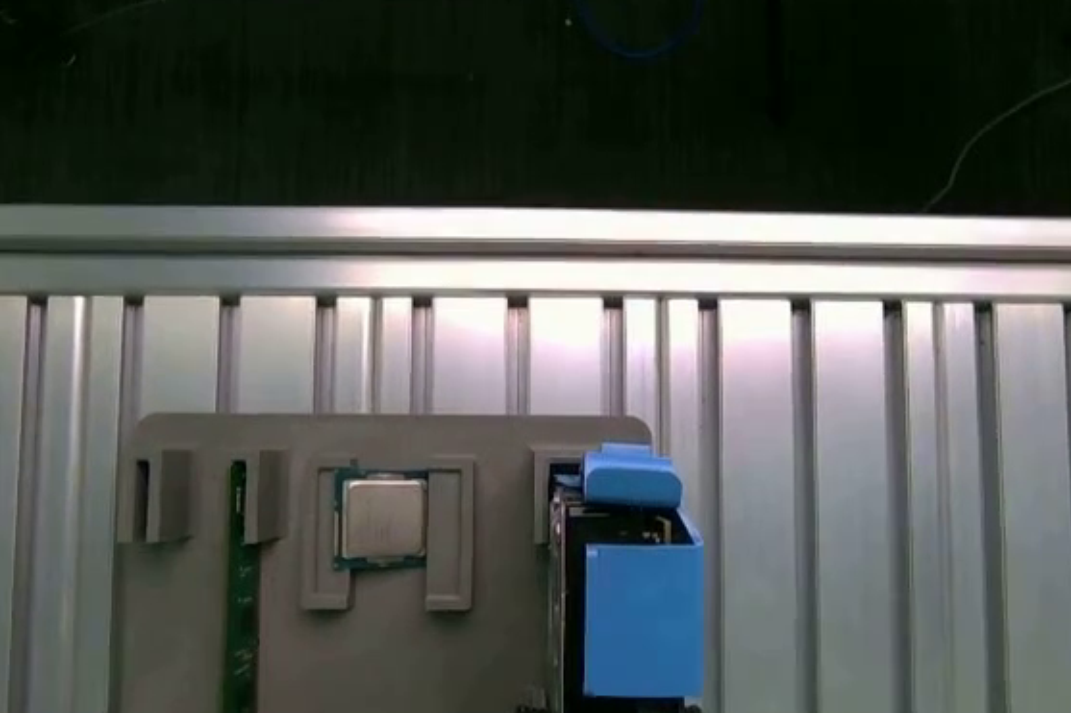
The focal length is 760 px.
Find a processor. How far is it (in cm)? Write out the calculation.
Pixel: (381, 517)
Edges: (381, 471), (381, 567)
Apparent size = 567 - 471 = 96 px
True size ~ 3.7 cm
Depth = focal length * true size / apparent size = 760 * 3.7 / 96 = 29.3 cm
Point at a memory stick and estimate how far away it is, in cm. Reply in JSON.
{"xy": [245, 656], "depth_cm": 28.4}
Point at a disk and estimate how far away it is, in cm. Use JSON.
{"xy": [639, 606], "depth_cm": 12.5}
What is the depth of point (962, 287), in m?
0.323
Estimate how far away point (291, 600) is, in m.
0.297
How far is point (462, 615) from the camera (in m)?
0.299
